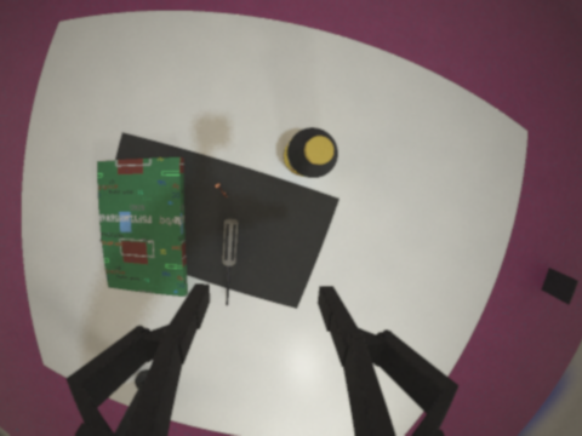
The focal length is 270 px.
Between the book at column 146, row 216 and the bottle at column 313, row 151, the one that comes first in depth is the bottle.
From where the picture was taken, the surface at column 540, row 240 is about one thousand two hundred ninety-five millimetres away.
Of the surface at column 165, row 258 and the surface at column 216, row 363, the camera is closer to the surface at column 165, row 258.
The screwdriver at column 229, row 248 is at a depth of four hundred two millimetres.
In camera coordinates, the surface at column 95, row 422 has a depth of forty-six millimetres.
